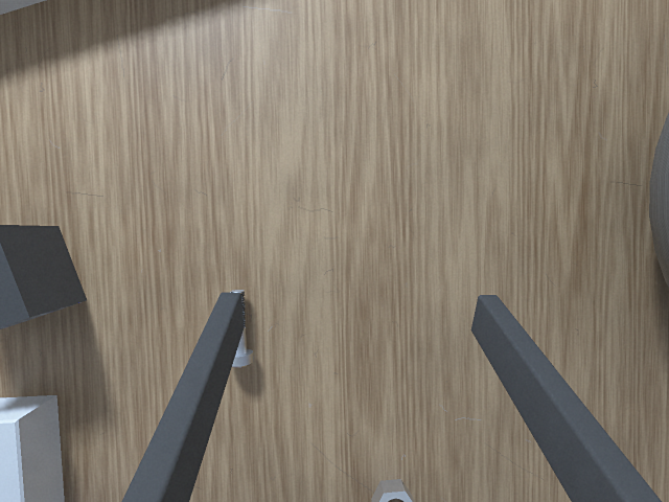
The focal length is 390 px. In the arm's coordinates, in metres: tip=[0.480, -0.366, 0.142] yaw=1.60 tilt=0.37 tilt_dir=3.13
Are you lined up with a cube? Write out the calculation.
Cube: pixel (35, 273)
Going straight down, the gripper lands at: (340, 278)
Error right in the image ~ -0.112 m
Error up in the image ~ 0.004 m
Image right, in the arm's axes = (cos(yaw), sin(yaw)) = (cos(1.60), sin(1.60)) = (-0.029, 1.000)
Image up, in the arm's axes = (-sin(yaw), cos(yaw)) = (-1.000, -0.029)
Move = error right * image right + error up * image up = -0.112 * (-0.029, 1.000) + 0.004 * (-1.000, -0.029) = (-0.001, -0.112) m
Goal = tip + move = (0.480, -0.366) + (-0.001, -0.112) = (0.479, -0.478) m
Length of the move = sqrt((-0.001)**2 + (-0.112)**2) = 0.112 m
Lined up (within 0.02 m)? 0.112 >= 0.02, so no
